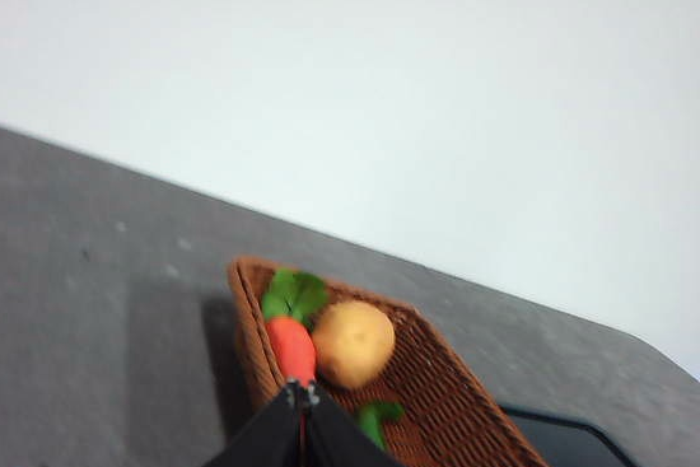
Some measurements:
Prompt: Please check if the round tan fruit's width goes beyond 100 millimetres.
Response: no

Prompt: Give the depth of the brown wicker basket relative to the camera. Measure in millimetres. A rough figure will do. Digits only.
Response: 421

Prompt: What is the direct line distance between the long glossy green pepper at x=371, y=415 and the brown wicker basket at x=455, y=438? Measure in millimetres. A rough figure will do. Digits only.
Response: 70

